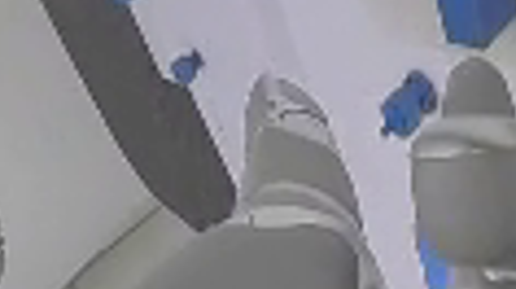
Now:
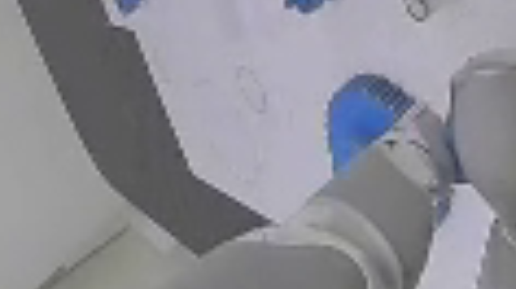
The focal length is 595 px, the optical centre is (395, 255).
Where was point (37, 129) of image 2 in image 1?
[70, 123]
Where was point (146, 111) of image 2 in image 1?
[199, 151]
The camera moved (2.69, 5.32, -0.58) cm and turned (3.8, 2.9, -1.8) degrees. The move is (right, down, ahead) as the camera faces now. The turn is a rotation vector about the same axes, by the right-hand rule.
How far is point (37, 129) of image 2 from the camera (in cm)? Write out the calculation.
Match in image 1: (70, 123)
Lens distortion: too large to triangulate
Depth ≈ 134.9 cm
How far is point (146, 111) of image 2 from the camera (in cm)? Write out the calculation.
Match in image 1: (199, 151)
Lens distortion: too large to triangulate
Depth ≈ 45.8 cm
